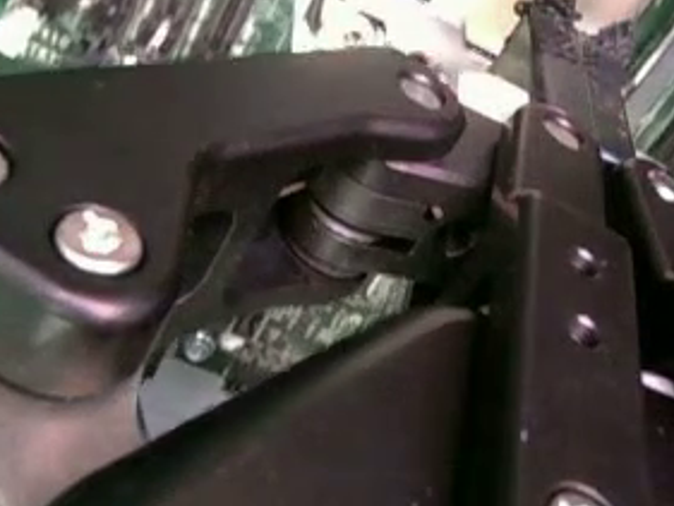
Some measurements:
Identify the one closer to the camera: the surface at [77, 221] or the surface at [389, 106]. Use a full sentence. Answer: Depth-wise, of the surface at [77, 221] and the surface at [389, 106], the nearer is the surface at [77, 221].
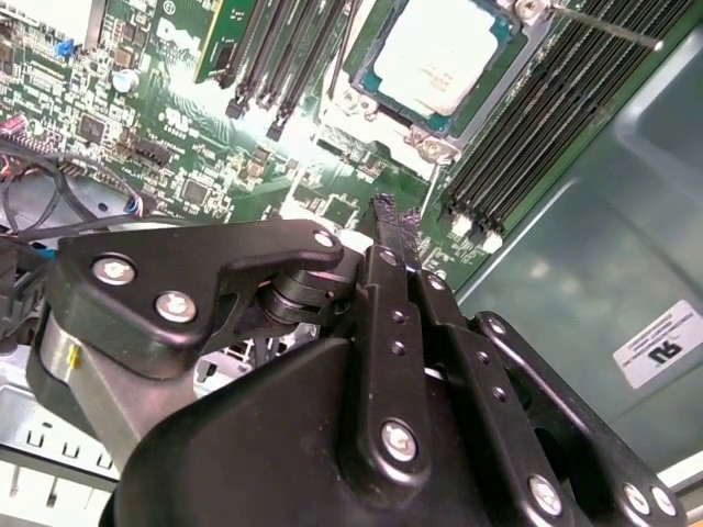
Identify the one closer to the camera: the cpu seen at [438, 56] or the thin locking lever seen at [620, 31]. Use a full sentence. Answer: Depth-wise, of the cpu seen at [438, 56] and the thin locking lever seen at [620, 31], the nearer is the thin locking lever.
